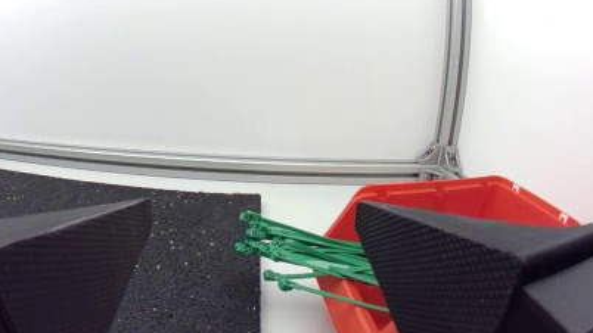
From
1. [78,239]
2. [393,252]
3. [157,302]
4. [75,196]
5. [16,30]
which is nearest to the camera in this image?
[78,239]

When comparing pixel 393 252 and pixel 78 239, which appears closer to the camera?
pixel 78 239

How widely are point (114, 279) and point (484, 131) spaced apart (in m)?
0.615

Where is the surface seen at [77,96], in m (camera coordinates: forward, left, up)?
(0.566, 0.443, 0.132)

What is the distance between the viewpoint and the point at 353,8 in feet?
1.861

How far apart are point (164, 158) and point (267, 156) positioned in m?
0.197

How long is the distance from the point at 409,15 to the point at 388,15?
1.76 inches

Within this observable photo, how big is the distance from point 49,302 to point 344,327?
0.736ft

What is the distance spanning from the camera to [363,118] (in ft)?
2.118

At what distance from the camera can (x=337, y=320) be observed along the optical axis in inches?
9.68

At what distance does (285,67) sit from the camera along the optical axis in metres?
0.596

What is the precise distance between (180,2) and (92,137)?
334 millimetres

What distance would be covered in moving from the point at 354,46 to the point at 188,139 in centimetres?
36.6

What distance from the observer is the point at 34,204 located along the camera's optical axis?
0.394 metres

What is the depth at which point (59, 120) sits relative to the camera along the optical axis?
22.75 inches

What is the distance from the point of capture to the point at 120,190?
19.09 inches

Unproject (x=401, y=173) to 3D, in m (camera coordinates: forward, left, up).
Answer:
(0.652, -0.212, -0.017)

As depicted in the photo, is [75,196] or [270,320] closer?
[270,320]

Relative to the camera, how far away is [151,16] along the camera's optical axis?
0.530 m

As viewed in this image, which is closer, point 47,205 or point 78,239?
point 78,239

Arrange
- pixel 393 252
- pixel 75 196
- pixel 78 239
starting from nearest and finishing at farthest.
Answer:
pixel 78 239 → pixel 393 252 → pixel 75 196

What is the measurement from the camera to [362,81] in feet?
2.032

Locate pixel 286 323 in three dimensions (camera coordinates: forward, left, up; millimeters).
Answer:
(302, 6, -153)
